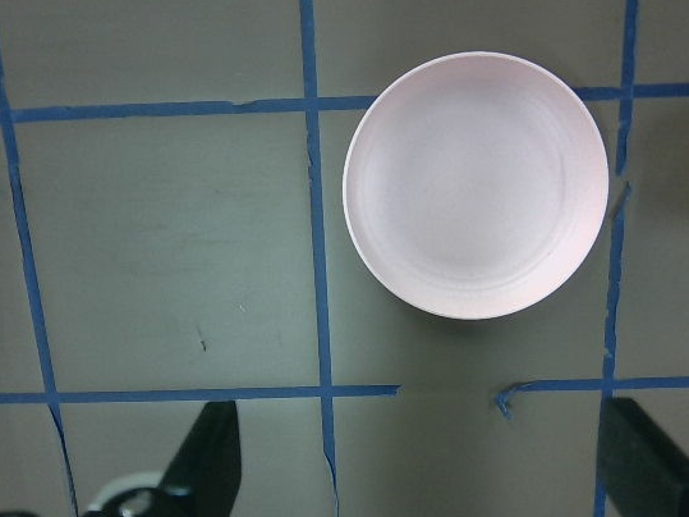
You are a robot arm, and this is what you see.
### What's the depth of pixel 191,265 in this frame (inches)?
19 in.

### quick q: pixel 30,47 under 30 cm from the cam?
No.

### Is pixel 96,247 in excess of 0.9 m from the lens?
No.

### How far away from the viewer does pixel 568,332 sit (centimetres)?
49 cm.

